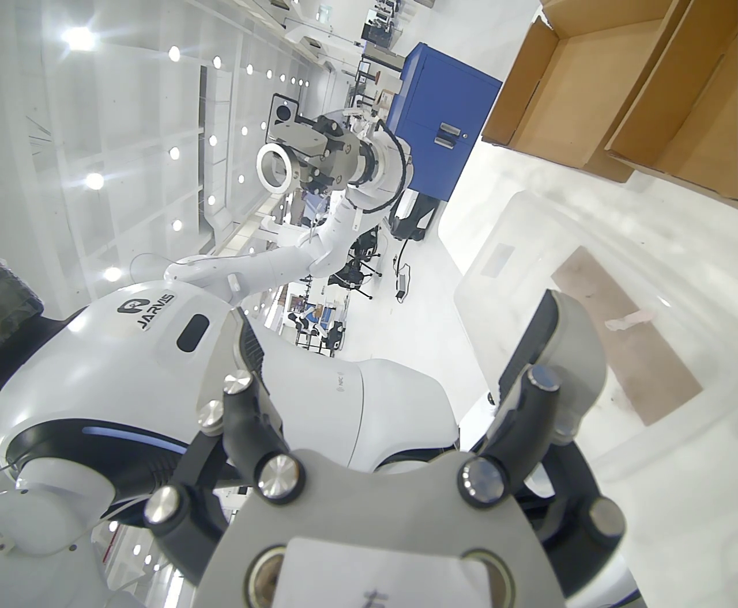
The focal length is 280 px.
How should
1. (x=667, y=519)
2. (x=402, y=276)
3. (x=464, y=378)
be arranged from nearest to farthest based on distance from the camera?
1. (x=667, y=519)
2. (x=464, y=378)
3. (x=402, y=276)

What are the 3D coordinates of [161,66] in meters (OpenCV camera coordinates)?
(-2.817, -2.874, 3.146)

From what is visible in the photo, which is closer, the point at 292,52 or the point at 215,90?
the point at 215,90

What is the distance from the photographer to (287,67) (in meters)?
5.65

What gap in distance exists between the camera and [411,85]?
123.8cm

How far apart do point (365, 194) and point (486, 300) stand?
0.28 metres

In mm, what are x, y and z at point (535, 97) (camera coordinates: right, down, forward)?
(298, -376, 518)

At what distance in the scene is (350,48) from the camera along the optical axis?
5.25 m

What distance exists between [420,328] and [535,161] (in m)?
2.02

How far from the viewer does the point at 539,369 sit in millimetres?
75

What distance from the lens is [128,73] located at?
2777 millimetres

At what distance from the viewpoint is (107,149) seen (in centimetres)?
285.6

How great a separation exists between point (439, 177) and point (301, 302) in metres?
3.49

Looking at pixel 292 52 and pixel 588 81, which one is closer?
pixel 588 81

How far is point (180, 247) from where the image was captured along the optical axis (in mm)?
4513

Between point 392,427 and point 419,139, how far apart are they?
1330 millimetres

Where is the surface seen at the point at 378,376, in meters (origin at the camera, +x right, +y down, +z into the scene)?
(-0.002, 0.153, 0.496)

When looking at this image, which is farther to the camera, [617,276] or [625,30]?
[625,30]

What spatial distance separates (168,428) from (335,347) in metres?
4.17

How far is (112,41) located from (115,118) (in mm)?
780

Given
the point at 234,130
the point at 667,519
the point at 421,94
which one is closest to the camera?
the point at 667,519

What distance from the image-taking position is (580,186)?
15.25 inches

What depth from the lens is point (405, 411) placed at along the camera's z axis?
1.524 ft
